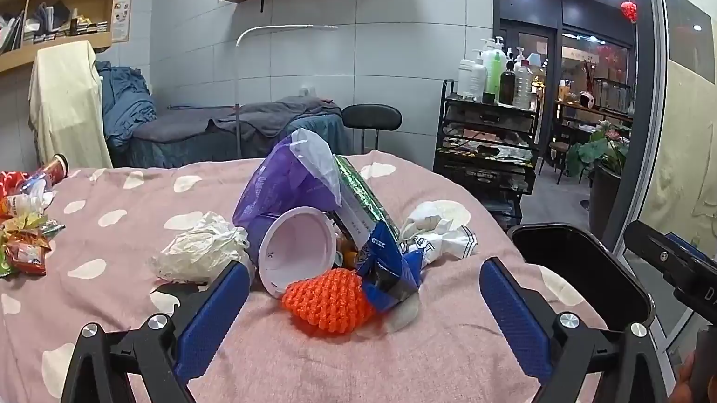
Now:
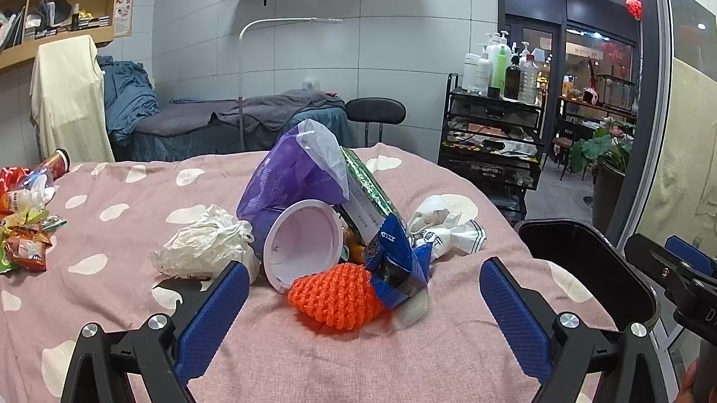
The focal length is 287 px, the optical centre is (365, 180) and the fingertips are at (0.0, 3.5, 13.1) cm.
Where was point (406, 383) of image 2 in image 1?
[395, 384]
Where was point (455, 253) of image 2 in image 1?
[447, 258]
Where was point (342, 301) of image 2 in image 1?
[334, 305]
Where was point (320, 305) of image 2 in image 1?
[313, 309]
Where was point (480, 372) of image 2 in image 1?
[468, 374]
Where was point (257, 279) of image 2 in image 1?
[253, 283]
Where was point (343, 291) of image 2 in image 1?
[335, 296]
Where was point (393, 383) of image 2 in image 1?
[383, 384]
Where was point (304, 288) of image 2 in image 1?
[297, 292]
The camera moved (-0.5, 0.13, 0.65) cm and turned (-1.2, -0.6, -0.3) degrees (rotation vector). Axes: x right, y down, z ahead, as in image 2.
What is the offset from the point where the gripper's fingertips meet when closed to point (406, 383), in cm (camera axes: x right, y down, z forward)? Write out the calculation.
Match in image 1: (395, 384)
Lens distortion: too large to triangulate
Depth ≈ 13.9 cm
Right of the camera ≈ 2.4 cm
Down from the camera ≈ 12.2 cm
Offset = (right, down, depth) - fingertips = (2.4, 12.2, 13.9) - (0.0, 3.5, 13.1) = (2.4, 8.7, 0.8) cm
If I closed now, would that point be between the fingertips? no
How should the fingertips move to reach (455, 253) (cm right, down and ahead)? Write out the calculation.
Match in image 1: (447, 258)
Lens distortion: small
Without the rotation = (447, 258) rotated by (1.2, 0.6, 0.3) degrees = (449, 252)
Disparity in x = 449 - 455 = -6 px, too small to triangulate
Depth ≈ 29.7 cm
Right of the camera ≈ 9.8 cm
Down from the camera ≈ 8.0 cm
Offset = (right, down, depth) - fingertips = (9.8, 8.0, 29.7) - (0.0, 3.5, 13.1) = (9.8, 4.5, 16.6) cm
If I closed now, would that point be between the fingertips? no
